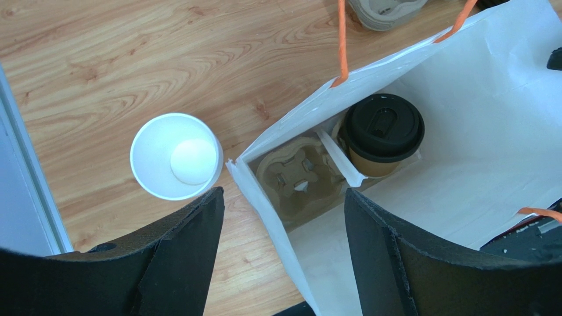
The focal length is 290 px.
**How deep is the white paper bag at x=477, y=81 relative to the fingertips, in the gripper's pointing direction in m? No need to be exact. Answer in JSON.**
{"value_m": 0.13}

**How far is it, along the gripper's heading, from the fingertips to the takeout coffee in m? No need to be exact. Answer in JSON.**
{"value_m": 0.16}

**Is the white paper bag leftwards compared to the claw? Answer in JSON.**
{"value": false}

